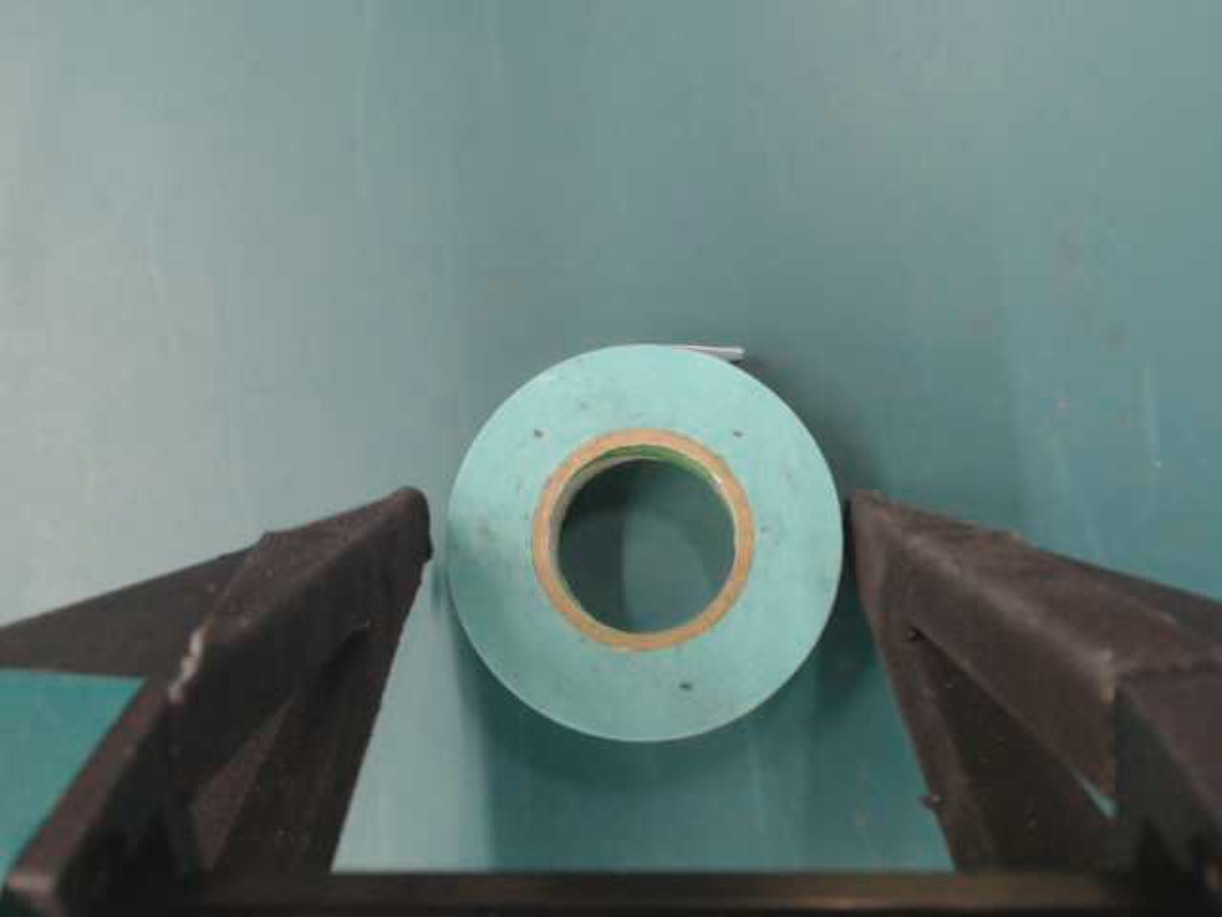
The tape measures 0.05 m across.
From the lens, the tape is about 0.17 m away.
